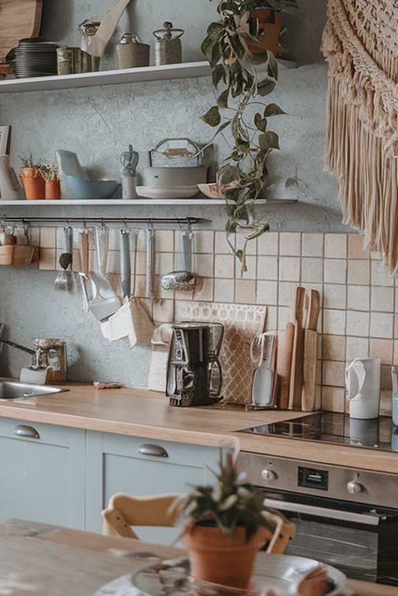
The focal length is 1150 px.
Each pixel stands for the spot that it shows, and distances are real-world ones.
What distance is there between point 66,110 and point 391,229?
5.27ft

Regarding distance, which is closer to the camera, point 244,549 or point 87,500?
point 244,549

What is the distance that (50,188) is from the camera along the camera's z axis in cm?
467

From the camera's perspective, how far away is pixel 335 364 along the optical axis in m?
4.06

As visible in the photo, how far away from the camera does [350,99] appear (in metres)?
3.94

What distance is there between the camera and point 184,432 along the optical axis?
3606mm

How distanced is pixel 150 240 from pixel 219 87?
2.11 feet

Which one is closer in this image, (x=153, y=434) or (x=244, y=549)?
(x=244, y=549)

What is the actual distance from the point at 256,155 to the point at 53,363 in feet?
4.11

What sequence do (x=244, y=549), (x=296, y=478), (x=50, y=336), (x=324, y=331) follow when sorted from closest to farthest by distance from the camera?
(x=244, y=549), (x=296, y=478), (x=324, y=331), (x=50, y=336)

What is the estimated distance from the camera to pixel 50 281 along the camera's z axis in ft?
15.9

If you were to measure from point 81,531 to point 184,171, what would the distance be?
1814 millimetres

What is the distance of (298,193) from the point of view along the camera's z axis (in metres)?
4.15

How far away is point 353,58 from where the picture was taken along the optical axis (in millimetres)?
3927

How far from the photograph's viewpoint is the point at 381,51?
3.87 meters

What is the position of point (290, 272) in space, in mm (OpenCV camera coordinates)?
(328, -91, 4157)

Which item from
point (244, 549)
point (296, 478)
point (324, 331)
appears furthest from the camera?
point (324, 331)

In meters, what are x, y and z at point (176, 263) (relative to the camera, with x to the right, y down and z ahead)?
(-0.09, -0.13, 4.45)

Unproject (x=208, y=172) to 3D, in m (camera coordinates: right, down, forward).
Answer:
(0.04, -0.47, 4.32)

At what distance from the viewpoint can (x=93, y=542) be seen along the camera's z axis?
2.61 m

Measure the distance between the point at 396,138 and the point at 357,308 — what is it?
60cm

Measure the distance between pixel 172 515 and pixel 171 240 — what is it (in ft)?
6.11

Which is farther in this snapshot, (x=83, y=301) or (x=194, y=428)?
(x=83, y=301)
